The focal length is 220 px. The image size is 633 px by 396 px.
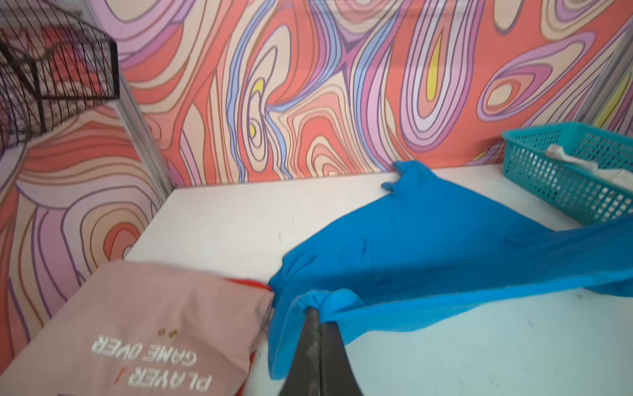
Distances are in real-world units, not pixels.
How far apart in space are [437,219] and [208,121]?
599 millimetres

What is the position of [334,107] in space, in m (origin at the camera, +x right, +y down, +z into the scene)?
(0.043, -0.214, 0.582)

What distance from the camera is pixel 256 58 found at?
1.677 ft

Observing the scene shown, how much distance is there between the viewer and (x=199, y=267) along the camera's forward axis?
1.368ft

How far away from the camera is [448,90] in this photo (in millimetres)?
581

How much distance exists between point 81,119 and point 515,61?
0.979 metres

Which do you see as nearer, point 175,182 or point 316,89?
point 316,89

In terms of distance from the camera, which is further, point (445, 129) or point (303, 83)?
point (445, 129)

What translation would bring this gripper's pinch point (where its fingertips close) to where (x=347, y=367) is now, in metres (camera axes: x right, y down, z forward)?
(0.009, -0.005, -0.031)

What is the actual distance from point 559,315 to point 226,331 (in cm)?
47.4

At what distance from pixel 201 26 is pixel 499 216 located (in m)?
0.740

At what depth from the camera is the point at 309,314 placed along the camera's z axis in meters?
0.087

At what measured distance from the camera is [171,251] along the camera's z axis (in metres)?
0.450

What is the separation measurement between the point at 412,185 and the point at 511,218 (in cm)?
20.6

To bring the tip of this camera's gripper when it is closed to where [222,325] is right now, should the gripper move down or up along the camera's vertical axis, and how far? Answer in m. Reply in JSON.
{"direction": "down", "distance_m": 0.108}

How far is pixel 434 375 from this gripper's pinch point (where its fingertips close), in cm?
28.5

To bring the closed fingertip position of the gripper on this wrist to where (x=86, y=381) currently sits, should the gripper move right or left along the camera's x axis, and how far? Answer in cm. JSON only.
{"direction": "left", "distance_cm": 23.1}

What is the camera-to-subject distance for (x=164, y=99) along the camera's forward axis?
53.8 centimetres

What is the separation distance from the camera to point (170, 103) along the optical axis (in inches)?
21.42

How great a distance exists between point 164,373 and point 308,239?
0.920 ft

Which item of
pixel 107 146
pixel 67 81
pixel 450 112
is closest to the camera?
pixel 67 81

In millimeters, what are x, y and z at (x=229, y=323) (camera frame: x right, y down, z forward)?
(-116, 158, 291)

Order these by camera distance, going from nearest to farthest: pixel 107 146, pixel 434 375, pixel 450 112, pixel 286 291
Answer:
1. pixel 434 375
2. pixel 286 291
3. pixel 107 146
4. pixel 450 112

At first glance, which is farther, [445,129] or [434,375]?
[445,129]

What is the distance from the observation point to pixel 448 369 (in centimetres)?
28.1

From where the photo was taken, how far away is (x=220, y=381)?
9.15 inches

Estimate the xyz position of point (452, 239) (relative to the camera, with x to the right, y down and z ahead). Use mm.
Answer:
(268, 83, 442)
